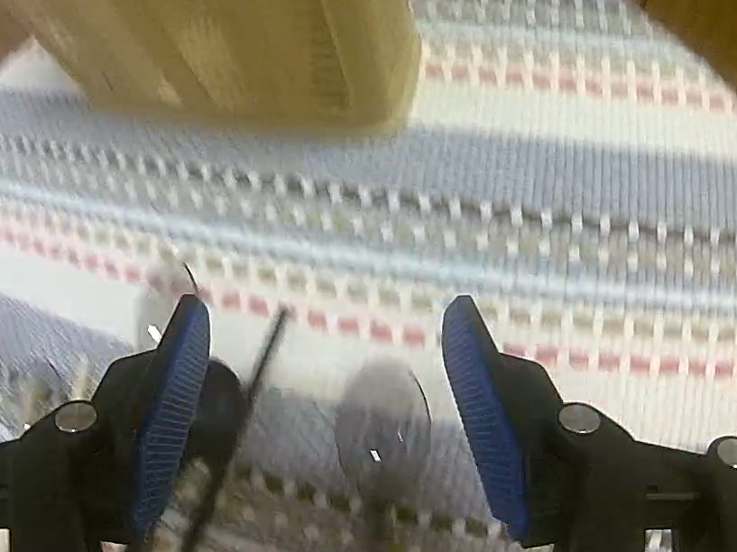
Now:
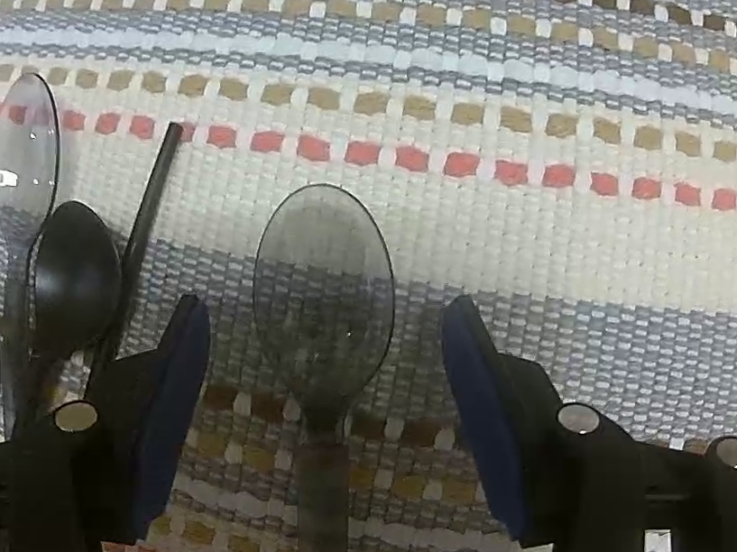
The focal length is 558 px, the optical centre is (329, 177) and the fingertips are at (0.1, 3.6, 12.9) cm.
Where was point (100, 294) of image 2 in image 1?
[229, 420]
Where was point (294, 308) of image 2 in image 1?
[362, 436]
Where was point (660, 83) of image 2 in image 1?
[626, 284]
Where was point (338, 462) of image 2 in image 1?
[385, 538]
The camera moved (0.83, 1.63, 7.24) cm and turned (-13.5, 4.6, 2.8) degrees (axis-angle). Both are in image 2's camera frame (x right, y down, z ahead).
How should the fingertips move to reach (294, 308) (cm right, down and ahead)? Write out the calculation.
In image 1: (362, 436)
Lens distortion: too large to triangulate
Depth by eye ≈ 13.9 cm
Right of the camera = (x - centre x) * depth / focal length = (294 - 329) * 13.9 / 558 = -0.9 cm
Down from the camera = (y - centre y) * depth / focal length = (308 - 177) * 13.9 / 558 = 3.3 cm
From the fingertips = (right, down, depth) - fingertips = (-0.9, 3.3, 13.9) - (0.1, 3.6, 12.9) = (-1.0, -0.3, 1.0) cm
Is that point where the fingertips would close? maybe
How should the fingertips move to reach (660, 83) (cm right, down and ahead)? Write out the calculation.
In image 1: (626, 284)
Lens distortion: significant, but it mostly cancels in the depth
With the camera's turn undone = (626, 284) rotated by (13.5, -4.6, -2.8) degrees = (569, 137)
Shift in x = 569 - 660 = -91 px
Pixels from centre = 569 - 329 = 240 px
Depth = (focal length * move right - pixels from centre * move ahead) / shift = (558 * 0.83 - 240 * 7.24) / (-91) = (463.14 - 1737.6) / (-91) = -1274.46 / (-91) = 14.0 cm
Right of the camera ≈ 9.6 cm
Down from the camera ≈ -2.8 cm
From the fingertips = (right, down, depth) - fingertips = (9.6, -2.8, 14.0) - (0.1, 3.6, 12.9) = (9.5, -6.4, 1.1) cm
Is that point where the fingertips would close? no
